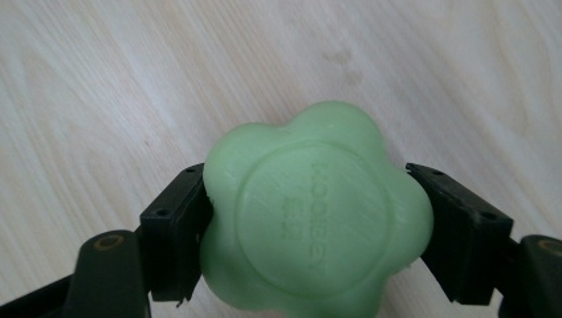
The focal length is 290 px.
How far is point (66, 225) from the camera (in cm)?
12.6
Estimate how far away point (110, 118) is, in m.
0.125
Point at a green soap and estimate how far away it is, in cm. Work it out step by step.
Pixel: (321, 225)
Endpoints: (215, 210), (430, 210)
Apparent span = 430 − 215 = 215 px
Real span ≈ 5.5 cm
Distance = focal length × real span / apparent span = 290 × 5.5 / 215 = 7.4 cm
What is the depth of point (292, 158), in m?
0.068
